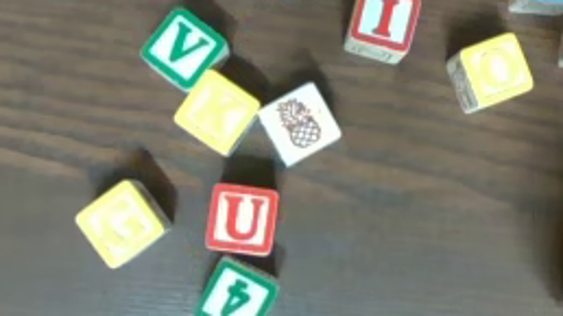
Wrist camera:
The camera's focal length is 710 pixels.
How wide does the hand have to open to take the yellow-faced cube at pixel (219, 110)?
0.031 metres

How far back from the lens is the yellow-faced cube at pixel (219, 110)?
0.332 metres

